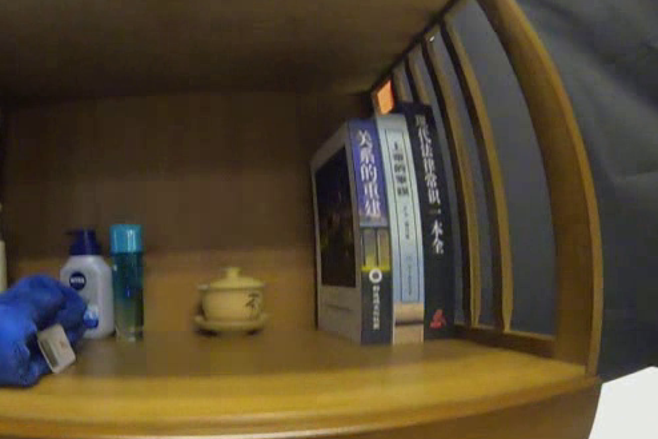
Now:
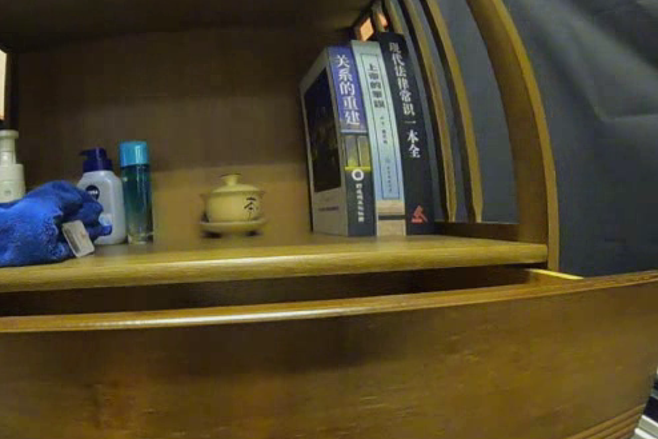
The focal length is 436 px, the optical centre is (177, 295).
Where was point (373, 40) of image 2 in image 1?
[398, 112]
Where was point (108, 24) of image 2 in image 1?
[106, 82]
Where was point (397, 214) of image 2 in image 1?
[415, 319]
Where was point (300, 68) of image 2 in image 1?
[314, 141]
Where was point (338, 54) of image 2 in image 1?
[360, 129]
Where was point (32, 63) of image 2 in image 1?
[22, 121]
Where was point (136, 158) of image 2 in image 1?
[128, 244]
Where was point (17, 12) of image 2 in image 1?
[5, 63]
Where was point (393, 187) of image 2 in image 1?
[413, 289]
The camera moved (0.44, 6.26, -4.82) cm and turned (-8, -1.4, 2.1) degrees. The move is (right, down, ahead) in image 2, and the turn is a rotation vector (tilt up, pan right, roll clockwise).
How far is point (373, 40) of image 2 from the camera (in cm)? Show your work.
Match in image 1: (398, 112)
Lens distortion: too large to triangulate
Depth by eye ≈ 38.1 cm
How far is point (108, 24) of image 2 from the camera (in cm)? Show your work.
Match in image 1: (106, 82)
Lens distortion: too large to triangulate
Depth by eye ≈ 53.4 cm
